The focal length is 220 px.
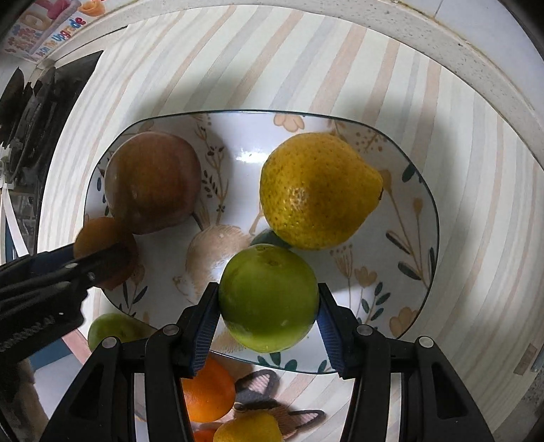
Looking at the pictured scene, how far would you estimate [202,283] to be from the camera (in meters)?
0.15

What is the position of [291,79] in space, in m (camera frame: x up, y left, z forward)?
(0.112, -0.016, 0.147)

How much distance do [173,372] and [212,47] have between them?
24.6 centimetres

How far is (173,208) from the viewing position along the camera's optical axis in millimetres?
107

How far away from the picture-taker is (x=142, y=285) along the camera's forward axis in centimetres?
15.2

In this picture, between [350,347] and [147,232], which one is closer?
[350,347]

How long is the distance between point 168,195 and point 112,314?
142mm

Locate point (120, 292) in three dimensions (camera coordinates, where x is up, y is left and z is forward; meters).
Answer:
(-0.059, 0.128, 0.145)

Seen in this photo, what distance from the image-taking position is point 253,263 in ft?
0.31

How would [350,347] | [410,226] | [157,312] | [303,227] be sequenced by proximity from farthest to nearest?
[157,312]
[410,226]
[303,227]
[350,347]

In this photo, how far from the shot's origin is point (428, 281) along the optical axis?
0.10m

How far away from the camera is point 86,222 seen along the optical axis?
146 mm

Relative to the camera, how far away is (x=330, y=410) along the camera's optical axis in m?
0.14

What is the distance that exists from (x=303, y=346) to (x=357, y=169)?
0.11m

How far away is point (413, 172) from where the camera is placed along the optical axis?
0.344 ft

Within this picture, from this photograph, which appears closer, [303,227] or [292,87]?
[303,227]

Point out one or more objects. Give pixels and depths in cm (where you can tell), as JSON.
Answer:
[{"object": "yellow lemon", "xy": [318, 190], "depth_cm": 8.4}, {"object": "flower-patterned plate", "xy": [403, 175], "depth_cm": 11.0}, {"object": "black stove", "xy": [45, 108]}, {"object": "yellow fruit", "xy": [249, 434]}, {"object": "green fruit", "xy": [268, 297], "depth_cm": 8.7}, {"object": "brown pear", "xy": [151, 182], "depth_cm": 9.4}]

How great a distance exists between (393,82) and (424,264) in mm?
143
